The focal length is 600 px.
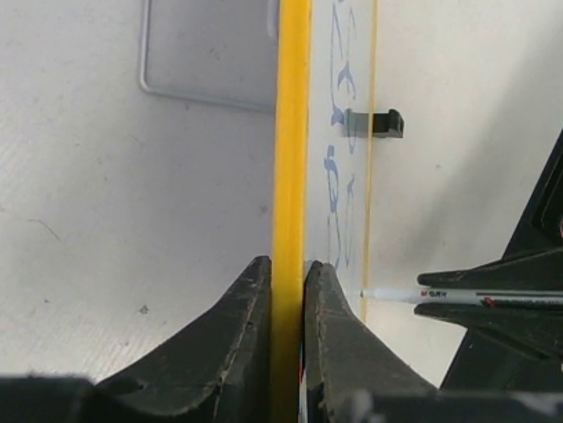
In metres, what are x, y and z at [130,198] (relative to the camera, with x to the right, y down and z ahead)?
(-0.084, -0.007, 0.341)

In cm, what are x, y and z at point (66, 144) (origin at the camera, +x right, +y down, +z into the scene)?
(-11.5, -3.6, 32.6)

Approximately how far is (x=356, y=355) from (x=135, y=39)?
298 mm

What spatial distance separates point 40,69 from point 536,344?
11.42 inches

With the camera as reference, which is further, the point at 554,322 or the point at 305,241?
the point at 554,322

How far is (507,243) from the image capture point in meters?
0.475

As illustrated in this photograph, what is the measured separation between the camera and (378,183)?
417 millimetres

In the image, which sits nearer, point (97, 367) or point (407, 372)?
point (407, 372)

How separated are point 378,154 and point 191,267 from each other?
0.506 feet

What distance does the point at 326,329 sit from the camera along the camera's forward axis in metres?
0.097

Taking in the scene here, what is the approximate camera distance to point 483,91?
0.464m

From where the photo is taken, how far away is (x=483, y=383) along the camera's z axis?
1.511 feet

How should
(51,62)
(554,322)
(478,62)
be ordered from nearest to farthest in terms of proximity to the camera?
(554,322) → (51,62) → (478,62)

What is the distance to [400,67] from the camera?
0.427 metres

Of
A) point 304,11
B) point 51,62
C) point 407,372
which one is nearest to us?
point 407,372

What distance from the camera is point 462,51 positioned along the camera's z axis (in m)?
0.454

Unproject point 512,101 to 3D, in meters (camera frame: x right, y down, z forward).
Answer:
(0.190, -0.090, 0.478)

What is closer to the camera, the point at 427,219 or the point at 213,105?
the point at 213,105

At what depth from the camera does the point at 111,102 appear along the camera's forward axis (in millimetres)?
337

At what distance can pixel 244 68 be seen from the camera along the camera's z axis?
0.372 metres

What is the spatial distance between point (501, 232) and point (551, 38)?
177 mm

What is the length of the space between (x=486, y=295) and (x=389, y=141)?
0.495ft

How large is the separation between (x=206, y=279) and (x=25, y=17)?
0.174m
